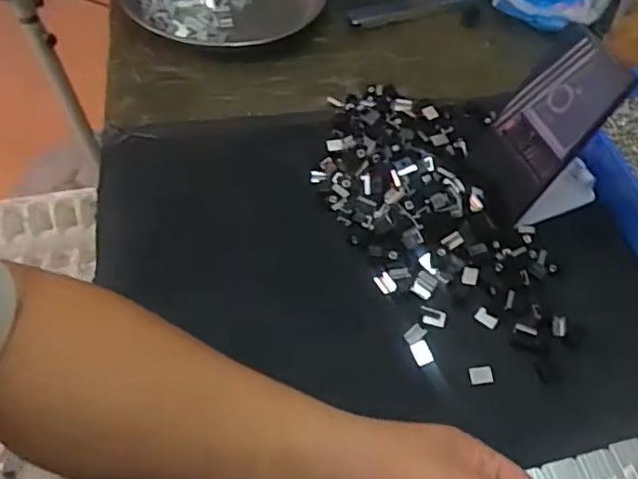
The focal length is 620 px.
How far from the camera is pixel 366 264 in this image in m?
0.509

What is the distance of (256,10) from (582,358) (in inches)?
21.61

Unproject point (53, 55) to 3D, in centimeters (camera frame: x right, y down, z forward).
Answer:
(-53.7, -37.9, 133.5)

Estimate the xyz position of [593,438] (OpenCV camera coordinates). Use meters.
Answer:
(0.190, 0.138, 0.412)

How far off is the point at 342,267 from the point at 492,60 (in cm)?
33.6

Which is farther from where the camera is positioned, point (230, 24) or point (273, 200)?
point (230, 24)

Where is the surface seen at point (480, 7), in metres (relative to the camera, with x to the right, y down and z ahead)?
(0.202, -0.290, 0.745)

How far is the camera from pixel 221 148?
23.56 inches

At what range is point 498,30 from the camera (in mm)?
722

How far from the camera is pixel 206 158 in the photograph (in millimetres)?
591

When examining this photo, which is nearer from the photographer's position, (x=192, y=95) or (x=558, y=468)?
(x=558, y=468)

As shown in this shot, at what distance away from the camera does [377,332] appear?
482mm

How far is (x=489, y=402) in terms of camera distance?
0.435 metres

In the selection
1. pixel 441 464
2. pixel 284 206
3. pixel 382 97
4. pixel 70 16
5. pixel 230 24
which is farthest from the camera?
pixel 70 16

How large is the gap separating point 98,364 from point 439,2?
0.597 meters

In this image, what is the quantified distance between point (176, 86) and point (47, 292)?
31.3cm

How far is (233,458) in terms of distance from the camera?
35.8cm

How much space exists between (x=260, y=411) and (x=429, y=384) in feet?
0.471

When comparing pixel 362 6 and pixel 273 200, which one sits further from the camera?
pixel 362 6

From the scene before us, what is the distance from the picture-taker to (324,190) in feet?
1.801

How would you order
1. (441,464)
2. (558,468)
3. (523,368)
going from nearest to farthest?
(441,464)
(558,468)
(523,368)

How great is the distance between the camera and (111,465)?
1.263ft

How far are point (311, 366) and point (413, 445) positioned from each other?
0.163m
